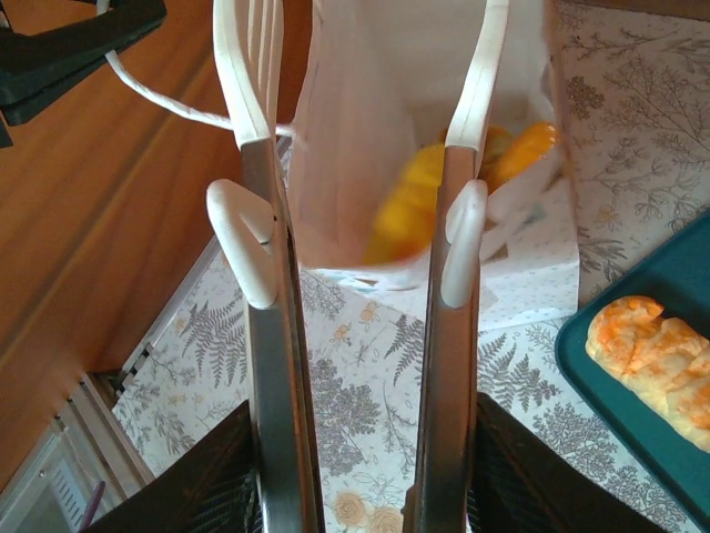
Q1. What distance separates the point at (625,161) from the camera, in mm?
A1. 383

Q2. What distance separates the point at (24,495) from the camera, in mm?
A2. 588

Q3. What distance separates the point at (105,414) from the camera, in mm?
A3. 567

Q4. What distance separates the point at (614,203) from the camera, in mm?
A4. 377

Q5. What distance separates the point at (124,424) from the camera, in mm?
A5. 552

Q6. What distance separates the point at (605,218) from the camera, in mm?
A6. 376

